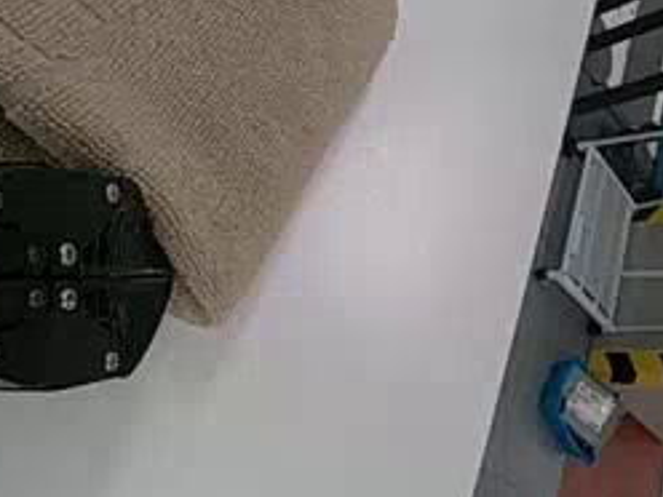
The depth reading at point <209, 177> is 0.23 m.
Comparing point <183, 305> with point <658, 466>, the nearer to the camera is point <183, 305>.
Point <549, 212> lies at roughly 1.95 m from the camera.
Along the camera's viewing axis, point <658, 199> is 2.20 m out.
